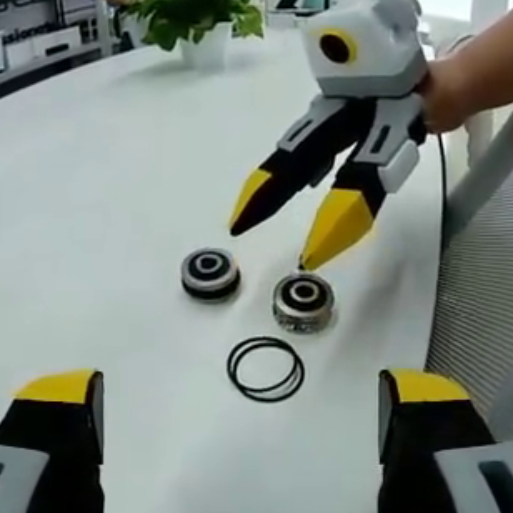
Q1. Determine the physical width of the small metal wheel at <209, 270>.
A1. Probably around 0.041 meters.

